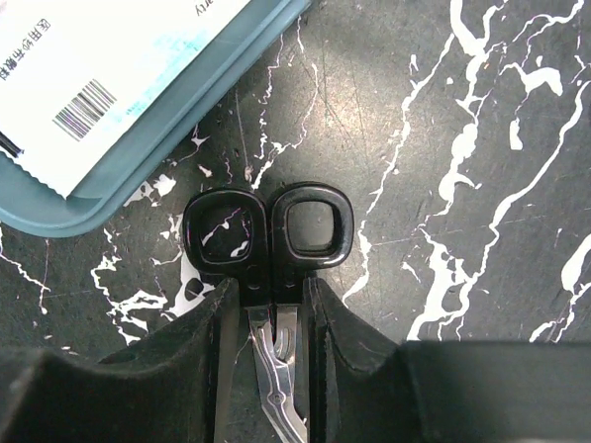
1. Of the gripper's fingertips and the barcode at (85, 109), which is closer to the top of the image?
the barcode at (85, 109)
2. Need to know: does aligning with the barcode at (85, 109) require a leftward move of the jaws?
yes
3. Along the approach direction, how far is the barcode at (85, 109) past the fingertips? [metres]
0.029 m
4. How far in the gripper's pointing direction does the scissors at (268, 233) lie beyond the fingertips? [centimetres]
1.1 cm
